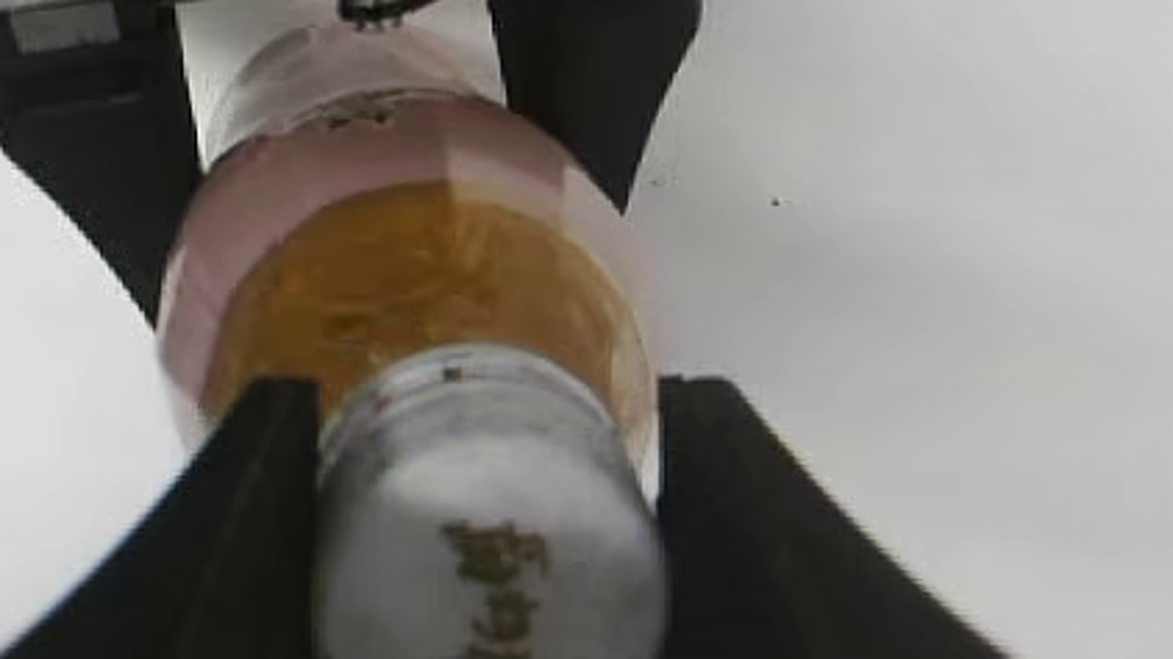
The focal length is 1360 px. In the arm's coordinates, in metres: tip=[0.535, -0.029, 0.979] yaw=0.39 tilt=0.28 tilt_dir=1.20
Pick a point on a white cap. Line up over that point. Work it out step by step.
White cap: pixel (493, 599)
Spot straight below the gripper: (494, 485)
Offset right in the picture ≈ -0.004 m
Offset up in the picture ≈ 0.000 m
Picture right, in the arm's axes = (cos(yaw), sin(yaw)) = (cos(0.39), sin(0.39)) = (0.925, 0.380)
Picture up, in the arm's axes = (-sin(yaw), cos(yaw)) = (-0.380, 0.925)
Move = offset right · picture right + offset up · picture up = -0.004 · (0.925, 0.380) + 0.000 · (-0.380, 0.925) = (-0.004, -0.002) m
Target = tip + move = (0.535, -0.029) + (-0.004, -0.002) = (0.531, -0.031) m
Distance to move = √((-0.004)² + (-0.002)²) = 0.004 m
Lined up to begin with (within 0.02 m)? 0.004 < 0.02, so yes
